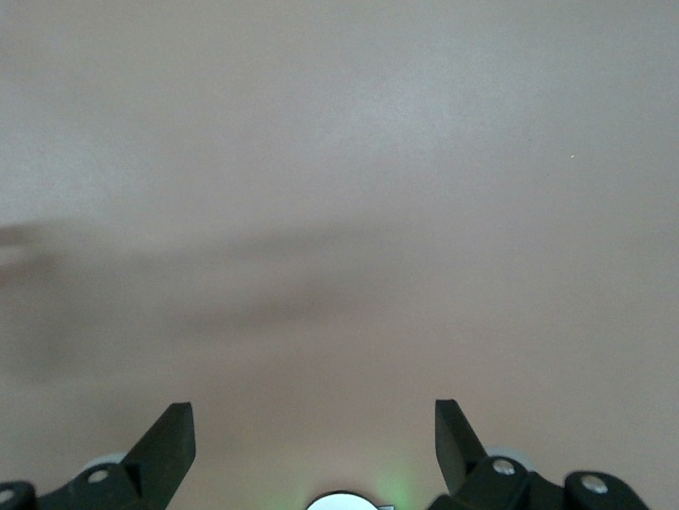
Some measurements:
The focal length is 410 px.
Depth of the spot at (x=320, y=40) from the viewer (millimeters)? 552 mm
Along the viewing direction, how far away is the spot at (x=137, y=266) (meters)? 0.630 m
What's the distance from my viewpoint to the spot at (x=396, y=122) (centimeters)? 57.3 cm
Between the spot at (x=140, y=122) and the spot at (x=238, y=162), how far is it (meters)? 0.149 m
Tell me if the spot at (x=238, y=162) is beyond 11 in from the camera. Yes
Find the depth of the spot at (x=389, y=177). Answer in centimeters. 59.0 cm
